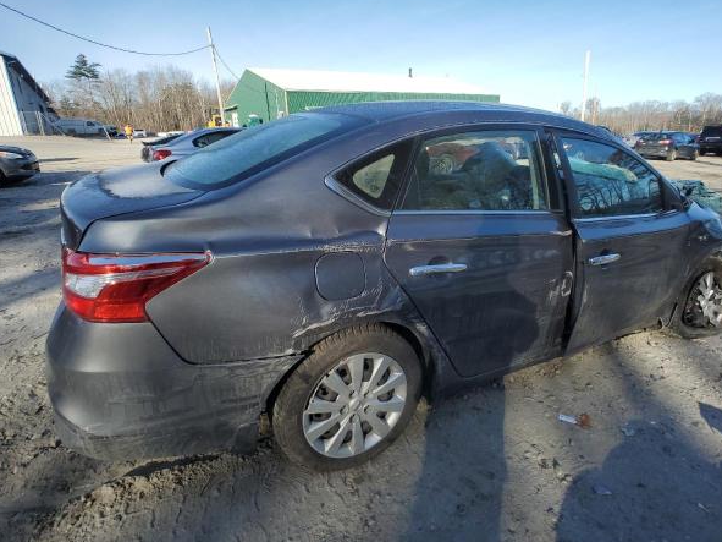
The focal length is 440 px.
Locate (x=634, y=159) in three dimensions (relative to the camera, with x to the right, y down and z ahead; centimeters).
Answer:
(181, -74, 292)

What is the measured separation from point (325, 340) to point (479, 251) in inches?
34.5

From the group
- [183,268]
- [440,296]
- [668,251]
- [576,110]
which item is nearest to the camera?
[183,268]

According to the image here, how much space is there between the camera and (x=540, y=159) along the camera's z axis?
2.47m

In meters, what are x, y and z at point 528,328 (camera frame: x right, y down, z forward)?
(0.94, 0.32, 2.46)

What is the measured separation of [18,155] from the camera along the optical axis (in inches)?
444

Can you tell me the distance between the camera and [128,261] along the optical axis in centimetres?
157

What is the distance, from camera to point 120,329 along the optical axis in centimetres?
160

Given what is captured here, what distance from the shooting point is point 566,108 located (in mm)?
70903

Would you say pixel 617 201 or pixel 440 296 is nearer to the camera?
pixel 440 296

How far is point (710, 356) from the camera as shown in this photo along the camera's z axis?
327 cm

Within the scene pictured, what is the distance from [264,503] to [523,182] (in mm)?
2085

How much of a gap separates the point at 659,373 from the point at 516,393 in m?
1.12

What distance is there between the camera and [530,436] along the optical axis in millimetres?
2454

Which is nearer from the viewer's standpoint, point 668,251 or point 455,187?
point 455,187

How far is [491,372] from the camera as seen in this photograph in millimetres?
2457

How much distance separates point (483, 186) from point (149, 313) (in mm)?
1697

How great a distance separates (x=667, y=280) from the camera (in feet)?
9.89

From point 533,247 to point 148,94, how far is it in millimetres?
80284

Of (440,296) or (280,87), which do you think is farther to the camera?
(280,87)

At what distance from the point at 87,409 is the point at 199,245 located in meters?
0.76

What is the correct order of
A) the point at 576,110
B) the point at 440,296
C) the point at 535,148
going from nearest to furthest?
the point at 440,296 → the point at 535,148 → the point at 576,110

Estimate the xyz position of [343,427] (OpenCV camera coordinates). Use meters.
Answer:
(-0.08, 0.74, 2.08)
